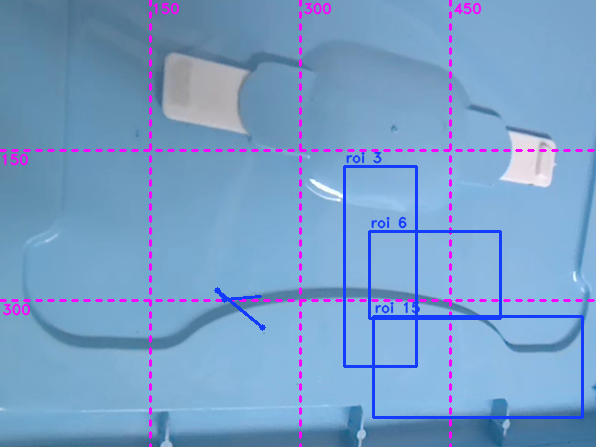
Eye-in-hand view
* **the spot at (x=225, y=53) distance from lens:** 176mm
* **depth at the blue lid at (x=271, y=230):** 183mm
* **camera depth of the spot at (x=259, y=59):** 181mm
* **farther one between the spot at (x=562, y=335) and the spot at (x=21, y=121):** The spot at (x=562, y=335)
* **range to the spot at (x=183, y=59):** 170mm
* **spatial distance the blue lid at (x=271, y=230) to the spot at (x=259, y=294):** 22mm
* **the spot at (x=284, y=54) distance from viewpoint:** 184mm
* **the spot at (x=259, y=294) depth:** 182mm
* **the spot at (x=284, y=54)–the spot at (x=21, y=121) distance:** 85mm
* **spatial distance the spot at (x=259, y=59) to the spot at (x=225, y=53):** 11mm
